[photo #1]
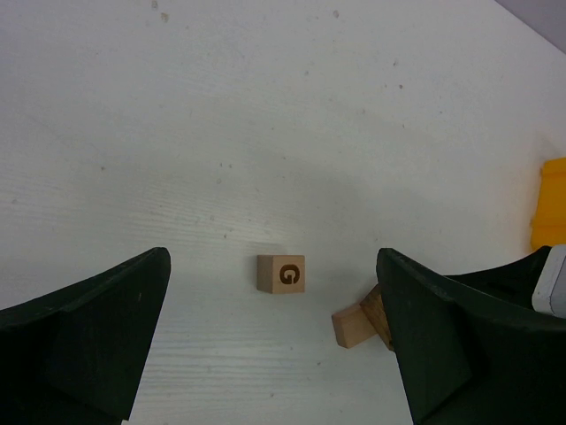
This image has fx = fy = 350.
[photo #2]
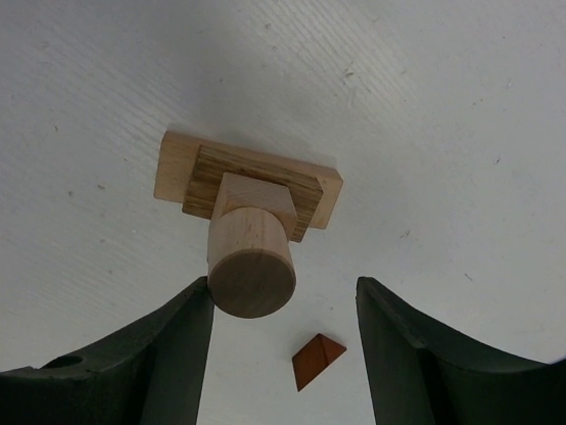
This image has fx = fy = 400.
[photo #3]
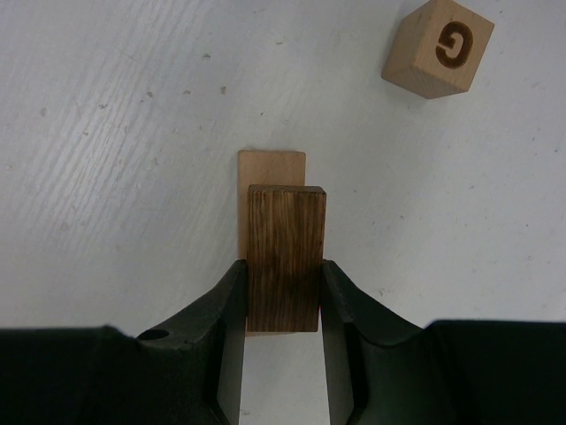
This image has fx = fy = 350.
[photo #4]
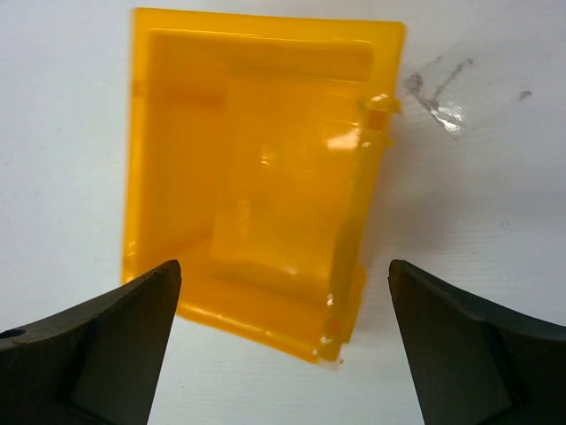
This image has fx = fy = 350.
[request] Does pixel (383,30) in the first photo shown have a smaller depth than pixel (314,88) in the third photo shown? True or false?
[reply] false
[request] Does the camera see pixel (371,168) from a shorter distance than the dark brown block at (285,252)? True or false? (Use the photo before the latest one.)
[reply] false
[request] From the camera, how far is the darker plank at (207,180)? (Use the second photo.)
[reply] ~7.0 inches
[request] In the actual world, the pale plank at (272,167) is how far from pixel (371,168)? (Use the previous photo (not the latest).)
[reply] ~2.2 inches
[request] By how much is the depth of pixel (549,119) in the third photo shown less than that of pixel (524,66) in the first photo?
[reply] 13.6 inches
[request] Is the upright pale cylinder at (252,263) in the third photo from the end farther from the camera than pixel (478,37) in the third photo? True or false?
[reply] false
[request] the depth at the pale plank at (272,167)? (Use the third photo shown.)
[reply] ~6.1 inches
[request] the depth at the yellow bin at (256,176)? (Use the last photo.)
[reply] ~9.1 inches
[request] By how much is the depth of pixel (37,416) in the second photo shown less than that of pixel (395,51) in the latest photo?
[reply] 2.6 inches
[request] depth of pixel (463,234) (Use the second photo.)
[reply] ~9.2 inches
